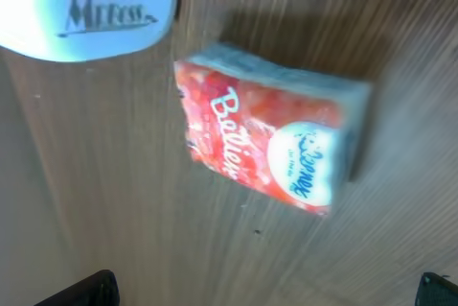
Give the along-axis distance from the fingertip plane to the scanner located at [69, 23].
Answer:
Around 0.047 metres to go.
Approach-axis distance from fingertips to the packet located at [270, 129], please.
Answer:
Still 0.031 metres.
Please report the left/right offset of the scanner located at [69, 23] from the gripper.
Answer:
Should be 0.069 metres to the left.
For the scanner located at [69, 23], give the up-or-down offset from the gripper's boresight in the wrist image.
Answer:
Just 0.074 metres up.
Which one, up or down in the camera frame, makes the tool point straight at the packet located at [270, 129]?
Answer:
Up.
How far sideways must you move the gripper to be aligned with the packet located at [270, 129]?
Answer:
It comes to 0.001 metres to the right.
